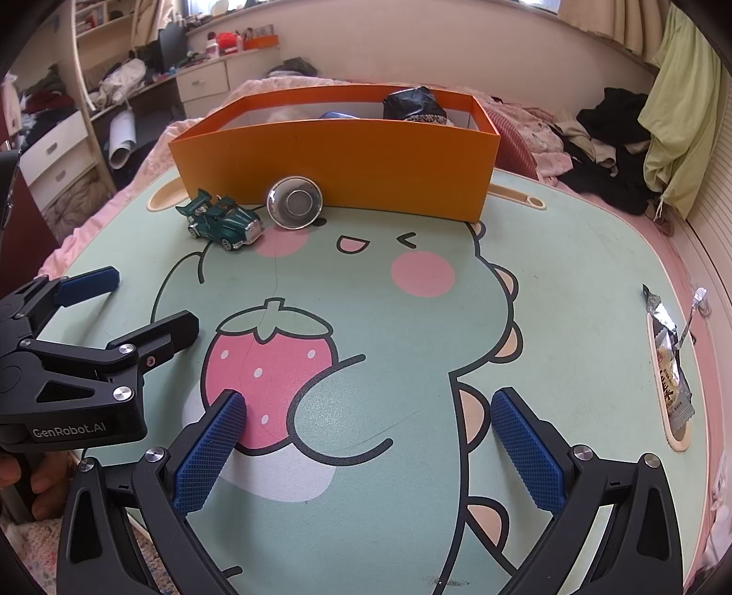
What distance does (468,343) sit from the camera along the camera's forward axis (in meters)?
0.130

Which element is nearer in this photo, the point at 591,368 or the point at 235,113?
the point at 591,368

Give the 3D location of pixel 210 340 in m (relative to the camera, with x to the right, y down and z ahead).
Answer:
(-0.080, 0.022, 0.132)

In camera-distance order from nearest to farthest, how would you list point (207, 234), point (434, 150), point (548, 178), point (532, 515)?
point (532, 515)
point (434, 150)
point (207, 234)
point (548, 178)

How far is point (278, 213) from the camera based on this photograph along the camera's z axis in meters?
0.178

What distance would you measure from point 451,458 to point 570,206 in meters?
0.253

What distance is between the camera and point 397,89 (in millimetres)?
218

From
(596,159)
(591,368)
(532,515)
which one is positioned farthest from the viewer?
(596,159)

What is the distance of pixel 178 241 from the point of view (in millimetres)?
187

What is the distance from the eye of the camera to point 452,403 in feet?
0.367

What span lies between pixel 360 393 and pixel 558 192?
0.896 feet

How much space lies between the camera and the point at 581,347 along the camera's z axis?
0.125 meters

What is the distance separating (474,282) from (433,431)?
87 mm

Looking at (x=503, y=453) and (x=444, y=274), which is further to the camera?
(x=444, y=274)

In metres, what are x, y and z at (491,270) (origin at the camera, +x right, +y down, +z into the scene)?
(0.075, -0.017, 0.161)

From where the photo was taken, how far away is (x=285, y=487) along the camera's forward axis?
90 mm

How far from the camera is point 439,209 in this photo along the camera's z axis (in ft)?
0.607

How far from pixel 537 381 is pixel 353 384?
0.087 m

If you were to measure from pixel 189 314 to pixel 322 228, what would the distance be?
0.101 meters

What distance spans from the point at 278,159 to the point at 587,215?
0.272m

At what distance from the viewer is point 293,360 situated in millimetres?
125

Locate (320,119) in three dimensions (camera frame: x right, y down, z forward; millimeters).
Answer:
(-27, -105, 145)

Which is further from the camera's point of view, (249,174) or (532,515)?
(249,174)
